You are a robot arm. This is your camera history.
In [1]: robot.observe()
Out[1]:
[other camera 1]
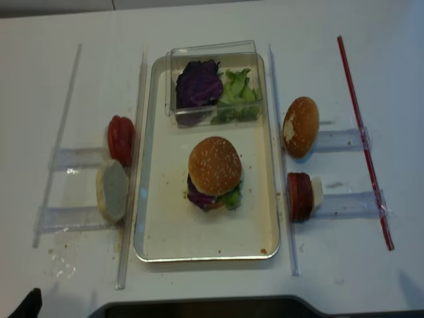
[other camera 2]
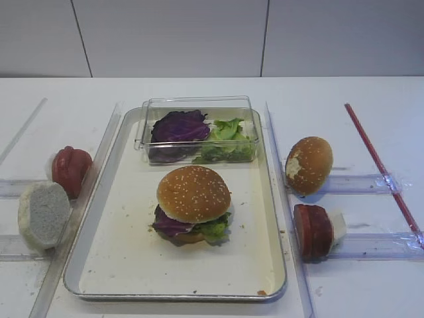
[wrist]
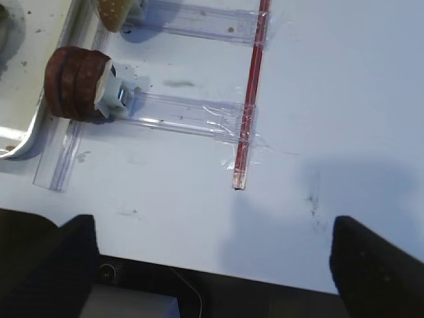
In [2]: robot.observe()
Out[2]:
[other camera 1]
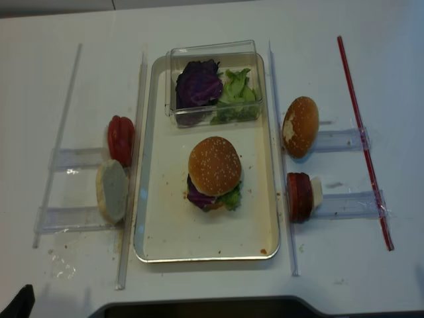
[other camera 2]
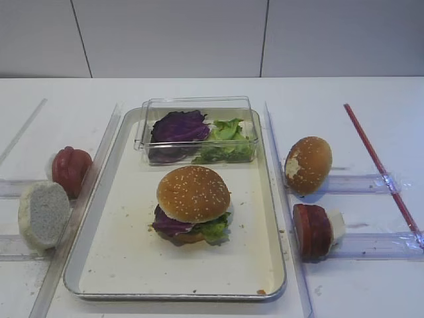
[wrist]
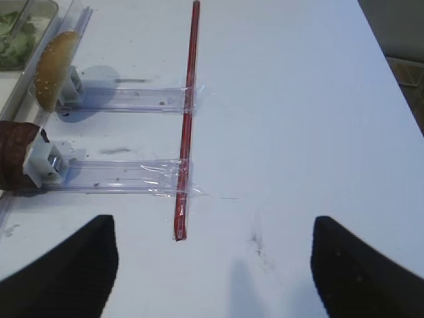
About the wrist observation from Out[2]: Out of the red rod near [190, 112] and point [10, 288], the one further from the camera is the red rod near [190, 112].
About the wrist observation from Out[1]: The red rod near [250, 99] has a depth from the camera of 0.334 m.
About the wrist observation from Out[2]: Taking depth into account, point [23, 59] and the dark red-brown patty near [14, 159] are 0.195 m apart.
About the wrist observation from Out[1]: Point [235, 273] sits 0.293 m from the camera.
